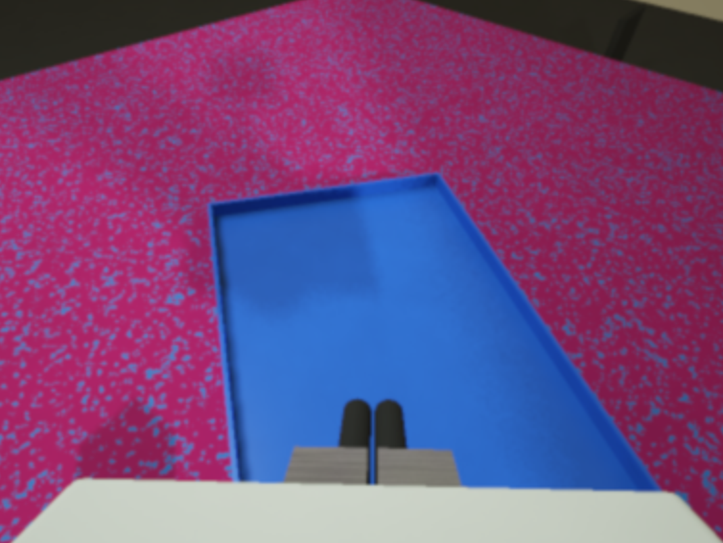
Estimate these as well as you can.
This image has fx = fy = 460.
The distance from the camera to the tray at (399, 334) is 27.2 cm.
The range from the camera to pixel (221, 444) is 22.7 cm.
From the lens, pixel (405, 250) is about 32.1 cm away.
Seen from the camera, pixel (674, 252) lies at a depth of 33.7 cm.
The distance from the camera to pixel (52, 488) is 21.0 cm.
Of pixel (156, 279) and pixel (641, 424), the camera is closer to pixel (641, 424).
